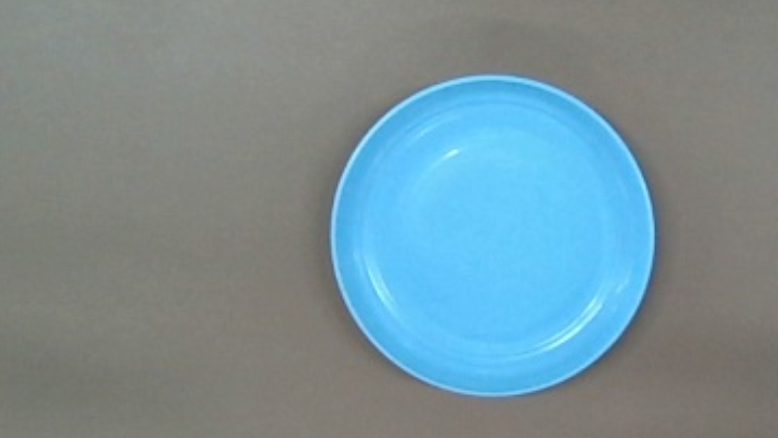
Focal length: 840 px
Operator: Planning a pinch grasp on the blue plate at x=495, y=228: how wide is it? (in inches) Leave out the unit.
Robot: 7.8
